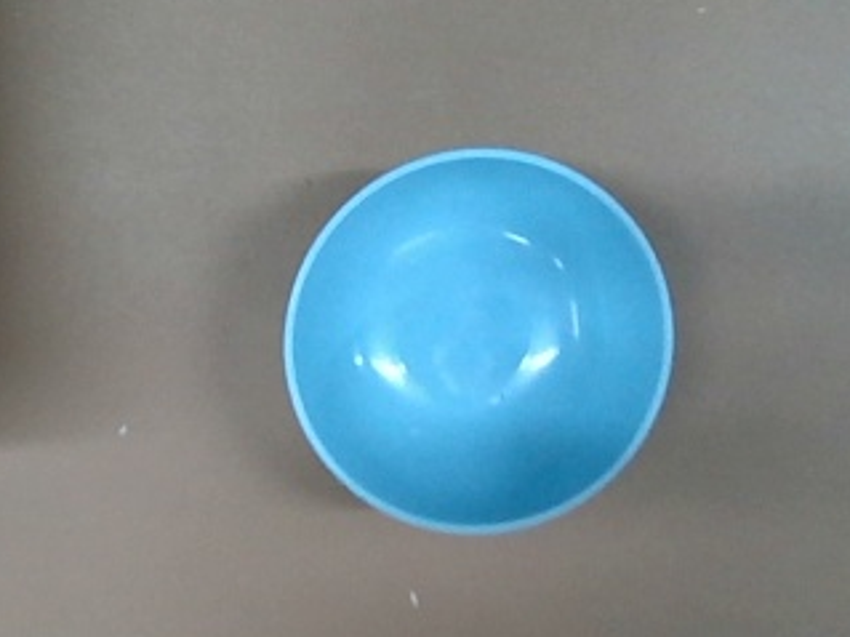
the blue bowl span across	134 mm
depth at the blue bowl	394 mm
